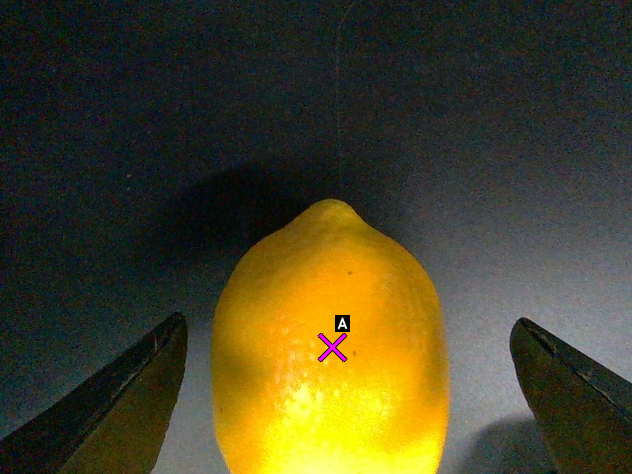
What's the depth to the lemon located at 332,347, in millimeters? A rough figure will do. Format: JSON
{"answer_mm": 80}
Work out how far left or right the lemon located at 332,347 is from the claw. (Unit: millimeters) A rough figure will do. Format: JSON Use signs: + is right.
{"right_mm": -5}
